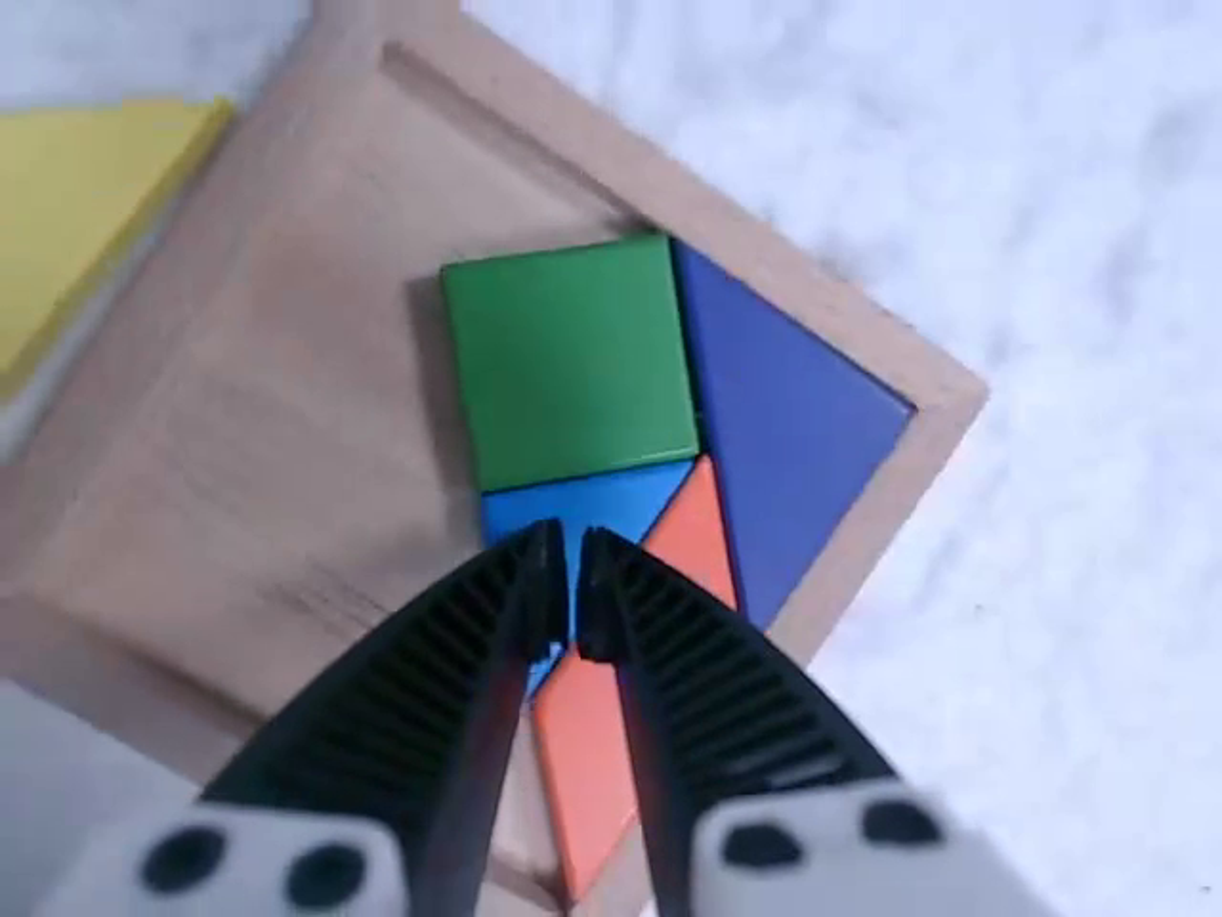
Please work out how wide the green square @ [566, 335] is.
3.5 cm

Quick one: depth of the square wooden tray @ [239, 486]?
13.7 cm

